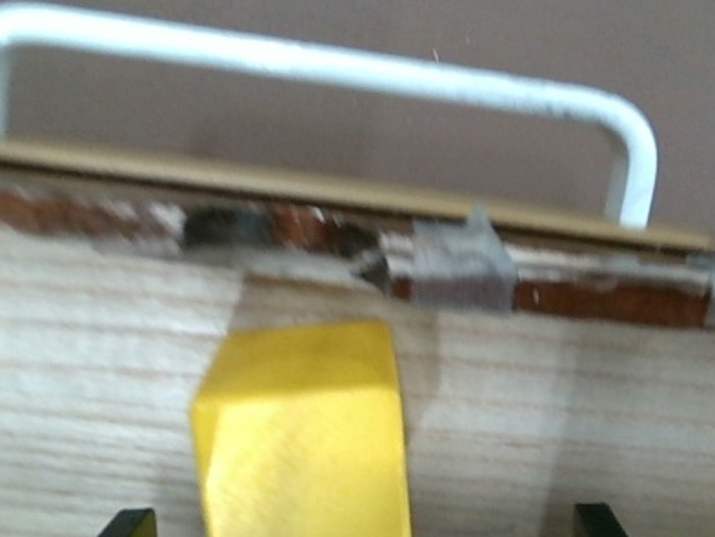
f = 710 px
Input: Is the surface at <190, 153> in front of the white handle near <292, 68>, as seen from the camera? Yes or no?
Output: no
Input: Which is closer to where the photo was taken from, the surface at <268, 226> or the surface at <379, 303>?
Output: the surface at <268, 226>
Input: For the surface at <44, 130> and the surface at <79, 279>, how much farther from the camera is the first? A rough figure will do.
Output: about 4 inches
